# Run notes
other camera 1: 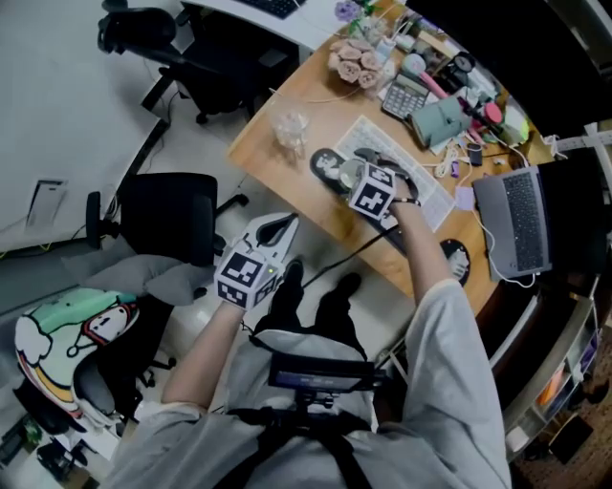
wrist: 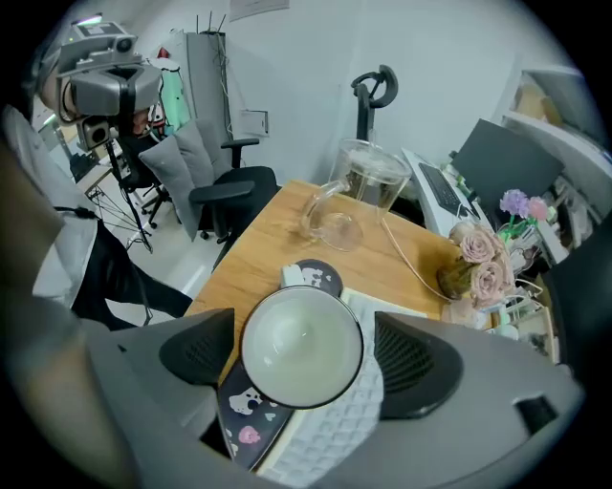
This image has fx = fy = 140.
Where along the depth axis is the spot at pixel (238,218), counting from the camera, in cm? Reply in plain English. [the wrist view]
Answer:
The camera is 61.0 centimetres from the spot at pixel (238,218).
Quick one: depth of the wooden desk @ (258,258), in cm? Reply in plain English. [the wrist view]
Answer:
Around 22.4 centimetres.
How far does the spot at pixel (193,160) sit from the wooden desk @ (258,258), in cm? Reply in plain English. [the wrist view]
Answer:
They're about 54.1 centimetres apart.
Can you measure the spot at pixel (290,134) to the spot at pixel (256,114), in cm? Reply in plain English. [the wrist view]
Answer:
~32.1 centimetres
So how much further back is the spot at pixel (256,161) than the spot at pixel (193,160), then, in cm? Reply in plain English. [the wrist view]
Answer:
It's 70.1 centimetres deeper.
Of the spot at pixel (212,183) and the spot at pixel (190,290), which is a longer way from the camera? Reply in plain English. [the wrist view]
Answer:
Looks like the spot at pixel (190,290).
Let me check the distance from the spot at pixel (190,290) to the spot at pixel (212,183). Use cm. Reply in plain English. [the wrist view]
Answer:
Straight line: 71.7 centimetres.
